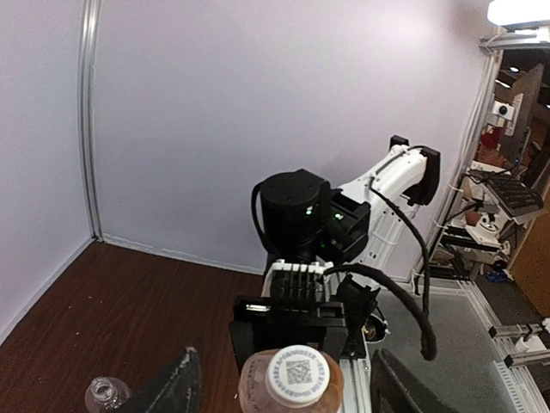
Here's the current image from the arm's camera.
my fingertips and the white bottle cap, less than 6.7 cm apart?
yes
